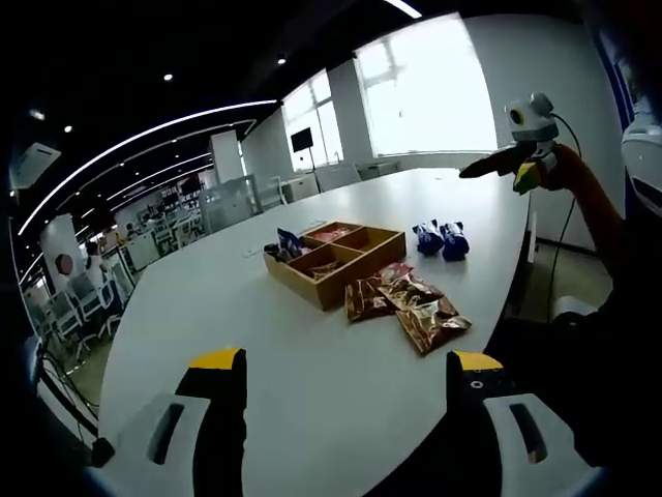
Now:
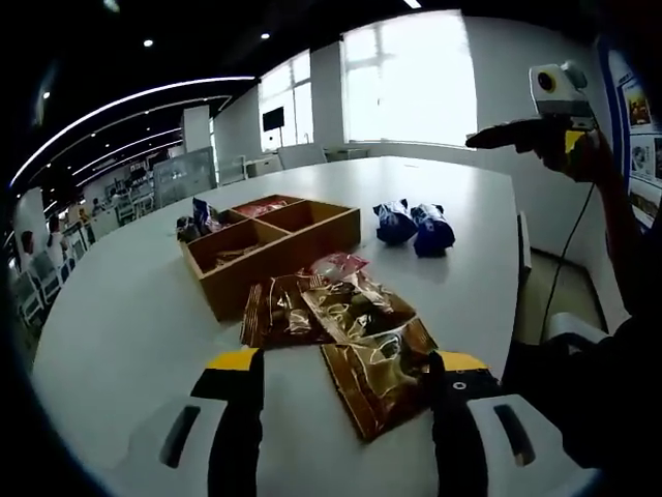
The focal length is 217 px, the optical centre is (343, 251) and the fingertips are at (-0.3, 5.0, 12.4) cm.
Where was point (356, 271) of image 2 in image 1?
[407, 273]
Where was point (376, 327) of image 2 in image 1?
[423, 301]
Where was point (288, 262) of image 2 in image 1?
[365, 270]
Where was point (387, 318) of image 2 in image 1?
[428, 296]
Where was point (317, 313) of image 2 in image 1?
[388, 297]
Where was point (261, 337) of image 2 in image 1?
[358, 314]
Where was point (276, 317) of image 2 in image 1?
[365, 302]
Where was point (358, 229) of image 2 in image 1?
[404, 246]
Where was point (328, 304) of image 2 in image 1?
[394, 292]
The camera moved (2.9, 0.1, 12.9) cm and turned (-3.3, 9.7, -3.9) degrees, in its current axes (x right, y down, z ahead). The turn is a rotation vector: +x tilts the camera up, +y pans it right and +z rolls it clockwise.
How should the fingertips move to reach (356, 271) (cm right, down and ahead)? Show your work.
Match in image 1: (407, 273)
Lens distortion: too large to triangulate
Estimated depth: about 19.9 cm
Right of the camera = (x - centre x) * depth / focal length = (356 - 343) * 19.9 / 217 = 1.2 cm
Down from the camera = (y - centre y) * depth / focal length = (271 - 251) * 19.9 / 217 = 1.8 cm
Offset = (right, down, depth) - fingertips = (1.2, 1.8, 19.9) - (-0.3, 5.0, 12.4) = (1.5, -3.2, 7.5) cm
Between the fingers? no
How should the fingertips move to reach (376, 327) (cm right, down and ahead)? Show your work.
Match in image 1: (423, 301)
Lens distortion: too large to triangulate
Estimated depth: about 14.3 cm
Right of the camera: about 2.3 cm
Down from the camera: about 5.2 cm
Offset = (right, down, depth) - fingertips = (2.3, 5.2, 14.3) - (-0.3, 5.0, 12.4) = (2.6, 0.2, 1.9) cm
Between the fingers? no
